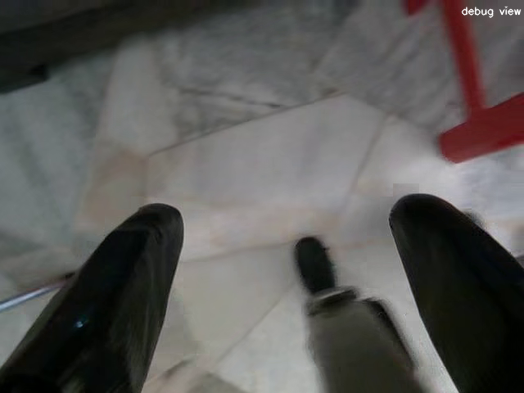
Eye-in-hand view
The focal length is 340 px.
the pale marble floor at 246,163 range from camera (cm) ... 65.1
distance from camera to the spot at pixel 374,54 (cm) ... 62.2
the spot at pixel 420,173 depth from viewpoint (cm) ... 62.7
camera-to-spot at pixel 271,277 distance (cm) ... 65.4
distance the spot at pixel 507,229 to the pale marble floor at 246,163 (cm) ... 50.6
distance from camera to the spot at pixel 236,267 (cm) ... 65.9
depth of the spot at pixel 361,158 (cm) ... 63.4
